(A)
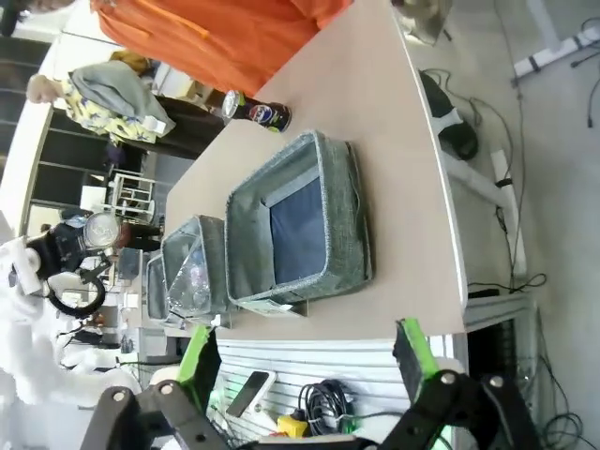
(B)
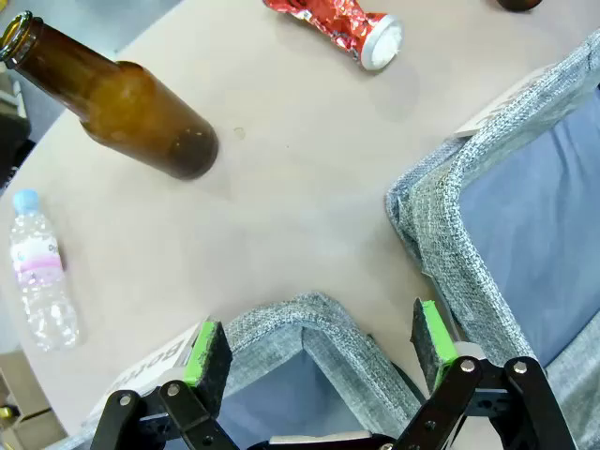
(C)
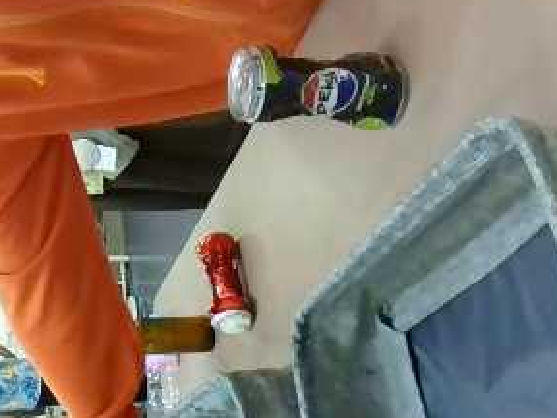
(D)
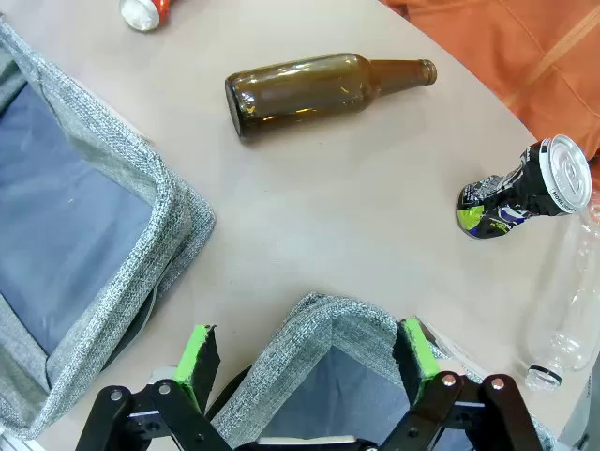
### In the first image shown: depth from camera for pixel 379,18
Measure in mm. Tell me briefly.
Roughly 487 millimetres.

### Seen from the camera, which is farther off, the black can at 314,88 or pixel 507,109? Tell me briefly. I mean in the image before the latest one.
The black can at 314,88 lies farther out.

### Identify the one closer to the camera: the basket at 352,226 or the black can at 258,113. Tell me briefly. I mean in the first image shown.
The basket.

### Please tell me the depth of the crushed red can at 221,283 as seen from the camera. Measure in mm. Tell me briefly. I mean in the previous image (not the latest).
851 millimetres, roughly.

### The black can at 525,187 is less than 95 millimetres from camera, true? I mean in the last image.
No.

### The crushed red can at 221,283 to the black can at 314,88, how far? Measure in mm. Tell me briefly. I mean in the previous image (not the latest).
Somewhere around 393 millimetres.

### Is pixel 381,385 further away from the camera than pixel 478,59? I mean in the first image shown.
No.

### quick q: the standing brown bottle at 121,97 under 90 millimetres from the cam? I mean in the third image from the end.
No.

